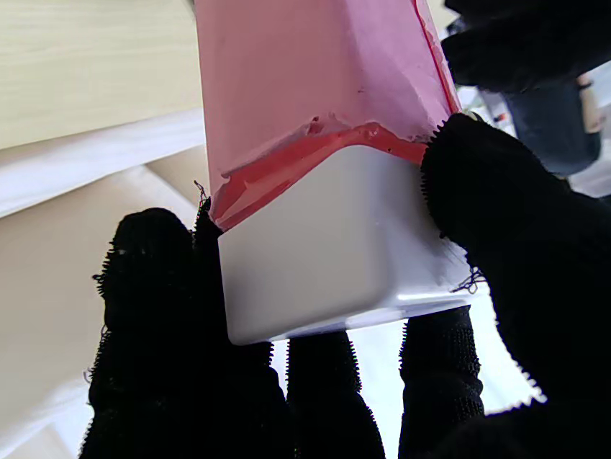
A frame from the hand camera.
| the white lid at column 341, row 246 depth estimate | 0.084m |
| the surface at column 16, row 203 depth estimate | 0.466m |
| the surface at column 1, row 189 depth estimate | 0.463m |
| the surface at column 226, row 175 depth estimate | 0.115m |
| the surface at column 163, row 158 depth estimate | 0.582m |
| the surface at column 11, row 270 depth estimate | 0.440m |
